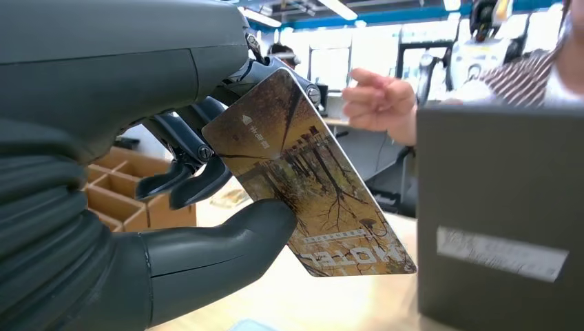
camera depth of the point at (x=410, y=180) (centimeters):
243.2
